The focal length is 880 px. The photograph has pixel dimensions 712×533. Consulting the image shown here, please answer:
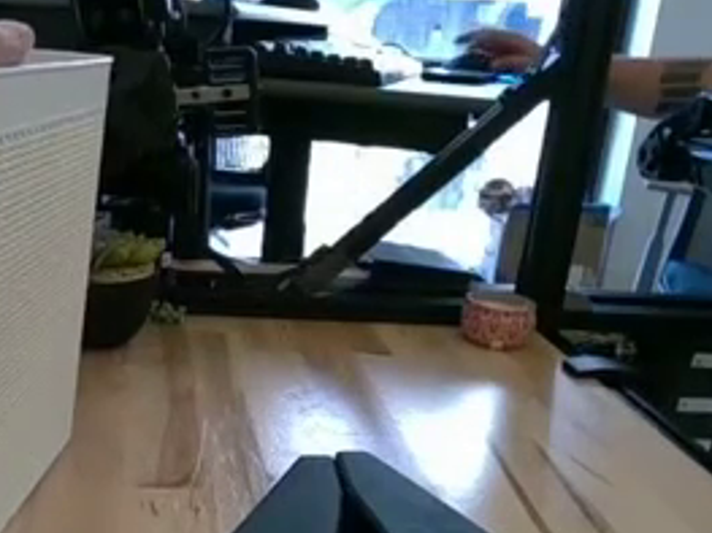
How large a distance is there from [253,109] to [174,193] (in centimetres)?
12.0

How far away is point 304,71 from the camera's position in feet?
3.50

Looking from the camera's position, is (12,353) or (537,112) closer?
(12,353)

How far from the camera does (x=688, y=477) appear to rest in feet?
1.83

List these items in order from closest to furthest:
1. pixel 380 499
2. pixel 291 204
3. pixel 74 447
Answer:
1. pixel 380 499
2. pixel 74 447
3. pixel 291 204

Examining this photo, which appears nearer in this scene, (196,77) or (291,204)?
(196,77)

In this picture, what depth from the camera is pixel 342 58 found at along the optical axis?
1.08 m

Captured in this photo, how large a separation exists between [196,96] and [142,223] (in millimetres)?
135

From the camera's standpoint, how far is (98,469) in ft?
1.53

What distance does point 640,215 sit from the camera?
290.7 centimetres

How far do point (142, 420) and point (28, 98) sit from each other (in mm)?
259

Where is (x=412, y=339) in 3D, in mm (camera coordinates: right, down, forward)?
(45, 62, 743)

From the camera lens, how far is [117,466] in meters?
0.47

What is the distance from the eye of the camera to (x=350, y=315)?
771mm

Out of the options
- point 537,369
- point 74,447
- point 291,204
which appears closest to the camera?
point 74,447

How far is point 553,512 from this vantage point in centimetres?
49.2

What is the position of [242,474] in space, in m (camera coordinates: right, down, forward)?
(-0.065, 0.117, 0.482)

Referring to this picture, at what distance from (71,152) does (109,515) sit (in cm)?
18.0

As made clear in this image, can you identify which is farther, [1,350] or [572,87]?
[572,87]

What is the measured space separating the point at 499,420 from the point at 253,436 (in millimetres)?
174

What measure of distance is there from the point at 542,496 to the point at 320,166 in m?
0.98

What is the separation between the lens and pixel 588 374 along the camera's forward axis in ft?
2.31

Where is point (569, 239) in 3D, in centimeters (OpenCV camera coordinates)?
(18.3, -2.2, 80.6)
